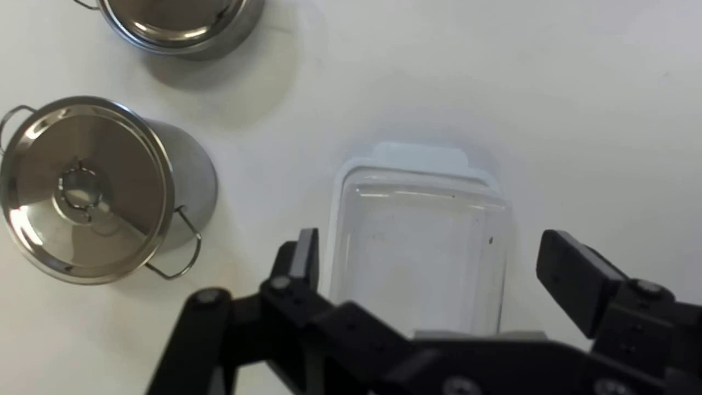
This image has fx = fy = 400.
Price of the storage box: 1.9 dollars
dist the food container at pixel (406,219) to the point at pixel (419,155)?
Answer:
~45 millimeters.
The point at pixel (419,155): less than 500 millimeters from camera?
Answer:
Yes.
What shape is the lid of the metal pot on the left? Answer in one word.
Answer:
Round
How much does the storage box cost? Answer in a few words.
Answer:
1.9 dollars
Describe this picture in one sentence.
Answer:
A black gripper is over a white surface that holds a clear and whitish plastic container and two shiny metal pots with lids.
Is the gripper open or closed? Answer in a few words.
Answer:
It is open.
